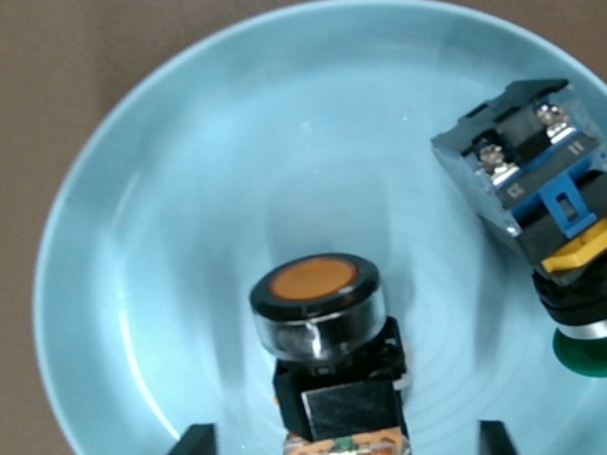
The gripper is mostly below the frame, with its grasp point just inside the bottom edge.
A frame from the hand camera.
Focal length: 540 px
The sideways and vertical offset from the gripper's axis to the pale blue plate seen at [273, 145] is 2.0 centimeters to the left and 9.0 centimeters up.
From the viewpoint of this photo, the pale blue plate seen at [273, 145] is 14.9 centimeters away.
